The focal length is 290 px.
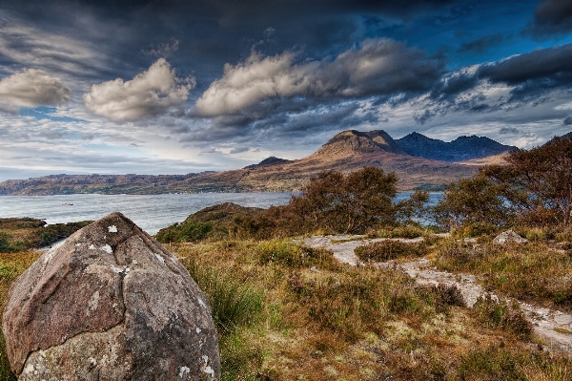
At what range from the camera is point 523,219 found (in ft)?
81.8

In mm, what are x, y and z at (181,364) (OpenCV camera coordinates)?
(-1255, 2087, 3521)

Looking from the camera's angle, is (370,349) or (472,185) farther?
(472,185)

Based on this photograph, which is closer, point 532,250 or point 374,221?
point 532,250

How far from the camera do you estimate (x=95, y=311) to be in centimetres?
340

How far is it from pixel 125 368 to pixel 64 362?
2.26 ft

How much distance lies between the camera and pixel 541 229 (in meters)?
15.6

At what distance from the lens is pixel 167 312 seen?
3.61 metres

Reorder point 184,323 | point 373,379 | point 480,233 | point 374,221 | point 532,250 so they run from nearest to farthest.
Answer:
point 184,323 < point 373,379 < point 532,250 < point 480,233 < point 374,221

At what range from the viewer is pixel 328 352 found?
571 centimetres

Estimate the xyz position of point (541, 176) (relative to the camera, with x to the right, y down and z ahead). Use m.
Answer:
(22.96, -1.28, 26.27)

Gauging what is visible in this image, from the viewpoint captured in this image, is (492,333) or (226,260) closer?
(492,333)

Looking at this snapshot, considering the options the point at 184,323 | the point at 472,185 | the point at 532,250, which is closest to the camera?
the point at 184,323

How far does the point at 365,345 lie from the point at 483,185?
29626mm

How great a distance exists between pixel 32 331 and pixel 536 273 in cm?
1261

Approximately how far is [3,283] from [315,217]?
32.5 meters

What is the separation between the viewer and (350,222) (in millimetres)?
35531

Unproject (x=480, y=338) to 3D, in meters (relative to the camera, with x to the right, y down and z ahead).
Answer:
(4.25, 3.24, 6.42)

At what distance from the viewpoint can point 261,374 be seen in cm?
480

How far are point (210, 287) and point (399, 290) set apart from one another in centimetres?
535

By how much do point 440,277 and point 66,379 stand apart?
11.0 m

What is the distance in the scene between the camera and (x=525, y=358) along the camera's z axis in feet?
17.4

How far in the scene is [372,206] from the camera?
113 feet
